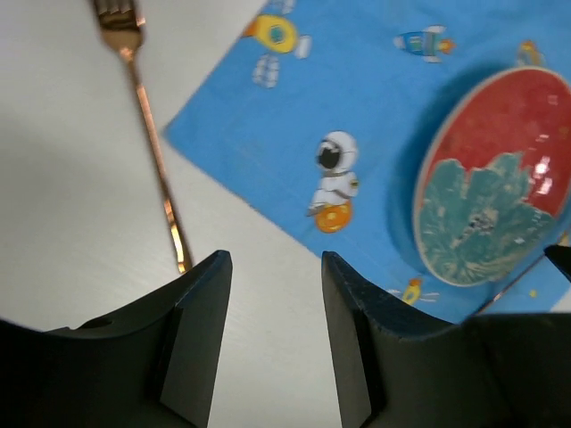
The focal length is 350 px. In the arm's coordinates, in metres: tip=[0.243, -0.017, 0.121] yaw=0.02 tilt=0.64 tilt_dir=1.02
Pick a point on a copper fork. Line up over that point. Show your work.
Copper fork: pixel (119, 22)
Going straight down, the gripper lands at: (218, 188)
Offset right in the image: about -0.049 m
Offset up in the image: about 0.104 m
Image right, in the arm's axes = (cos(yaw), sin(yaw)) = (cos(0.02), sin(0.02)) = (1.000, 0.020)
Image up, in the arm's axes = (-sin(yaw), cos(yaw)) = (-0.020, 1.000)
Move = offset right * image right + offset up * image up = -0.049 * (1.000, 0.020) + 0.104 * (-0.020, 1.000) = (-0.051, 0.103) m
Target = tip + move = (0.243, -0.017) + (-0.051, 0.103) = (0.192, 0.086) m
Distance to move = sqrt((-0.051)^2 + 0.103^2) = 0.115 m
Lined up before the move (within 0.02 m)? 0.115 >= 0.02, so no
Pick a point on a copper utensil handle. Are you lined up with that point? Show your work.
Copper utensil handle: pixel (177, 234)
Going straight down, the gripper lands at: (218, 188)
Offset right in the image: about -0.033 m
Offset up in the image: about -0.031 m
Image right, in the arm's axes = (cos(yaw), sin(yaw)) = (cos(0.02), sin(0.02)) = (1.000, 0.020)
Image up, in the arm's axes = (-sin(yaw), cos(yaw)) = (-0.020, 1.000)
Move = offset right * image right + offset up * image up = -0.033 * (1.000, 0.020) + (-0.031) * (-0.020, 1.000) = (-0.032, -0.032) m
Target = tip + move = (0.243, -0.017) + (-0.032, -0.032) = (0.211, -0.049) m
Distance to move = sqrt((-0.032)^2 + (-0.032)^2) = 0.045 m
Lined up (within 0.02 m)? 0.045 >= 0.02, so no
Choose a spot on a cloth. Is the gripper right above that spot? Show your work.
Cloth: pixel (316, 119)
Going straight down, the gripper lands at: (218, 188)
Offset right in the image: about 0.077 m
Offset up in the image: about 0.044 m
Image right, in the arm's axes = (cos(yaw), sin(yaw)) = (cos(0.02), sin(0.02)) = (1.000, 0.020)
Image up, in the arm's axes = (-sin(yaw), cos(yaw)) = (-0.020, 1.000)
Move = offset right * image right + offset up * image up = 0.077 * (1.000, 0.020) + 0.044 * (-0.020, 1.000) = (0.076, 0.046) m
Target = tip + move = (0.243, -0.017) + (0.076, 0.046) = (0.319, 0.029) m
Distance to move = sqrt(0.076^2 + 0.046^2) = 0.089 m
Lined up (within 0.02 m)? 0.089 >= 0.02, so no
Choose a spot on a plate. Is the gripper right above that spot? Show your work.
Plate: pixel (492, 189)
Going straight down, the gripper lands at: (218, 188)
Offset right in the image: about 0.274 m
Offset up in the image: about -0.031 m
Image right, in the arm's axes = (cos(yaw), sin(yaw)) = (cos(0.02), sin(0.02)) = (1.000, 0.020)
Image up, in the arm's axes = (-sin(yaw), cos(yaw)) = (-0.020, 1.000)
Move = offset right * image right + offset up * image up = 0.274 * (1.000, 0.020) + (-0.031) * (-0.020, 1.000) = (0.275, -0.026) m
Target = tip + move = (0.243, -0.017) + (0.275, -0.026) = (0.518, -0.043) m
Distance to move = sqrt(0.275^2 + (-0.026)^2) = 0.276 m
Lined up (within 0.02 m)? 0.276 >= 0.02, so no
